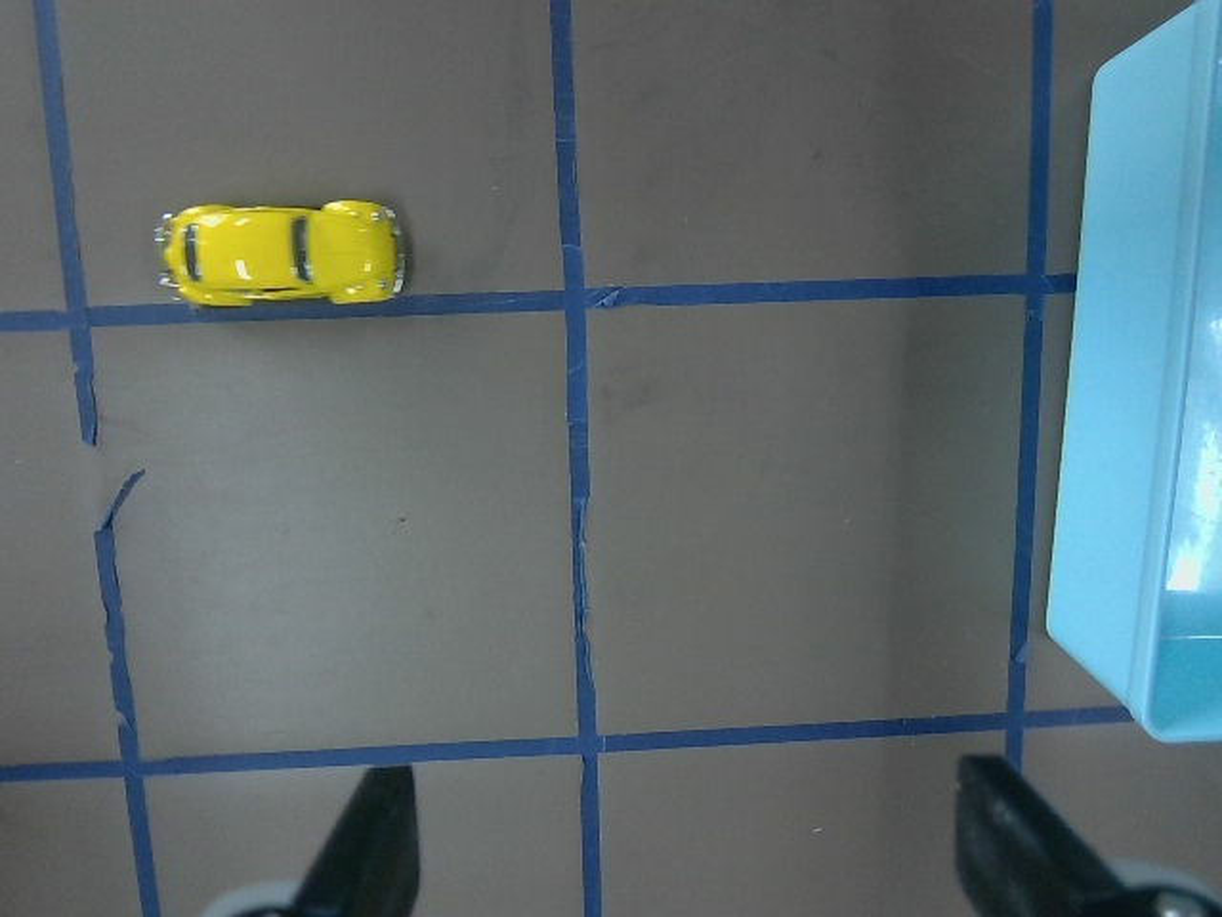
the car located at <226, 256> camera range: 409 millimeters
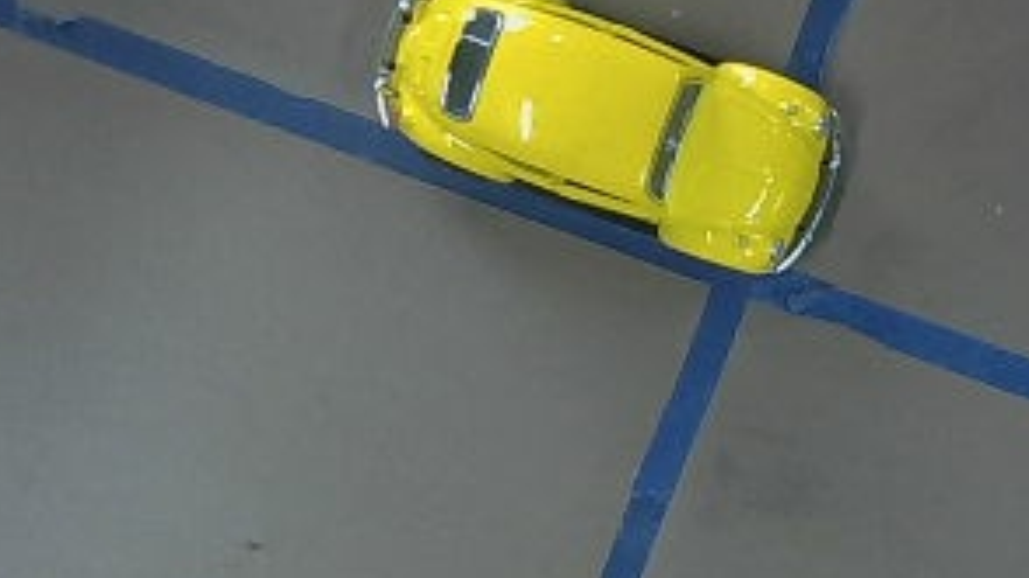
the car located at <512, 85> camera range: 374 millimeters
